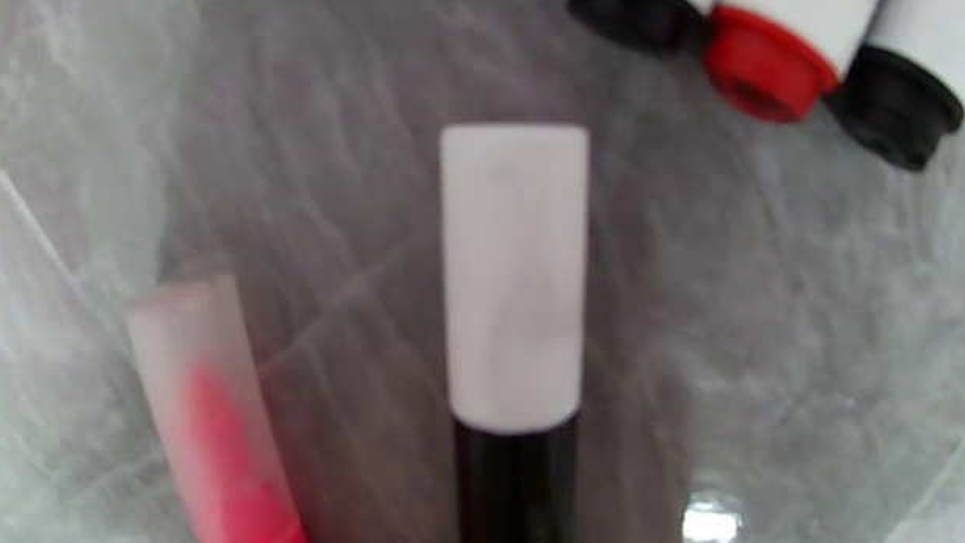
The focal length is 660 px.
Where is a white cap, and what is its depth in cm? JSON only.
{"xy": [515, 272], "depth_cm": 6.5}
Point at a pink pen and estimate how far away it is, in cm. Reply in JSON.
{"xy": [231, 479], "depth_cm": 7.4}
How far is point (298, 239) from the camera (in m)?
0.08
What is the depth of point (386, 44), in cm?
7.2
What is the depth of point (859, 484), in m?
0.09
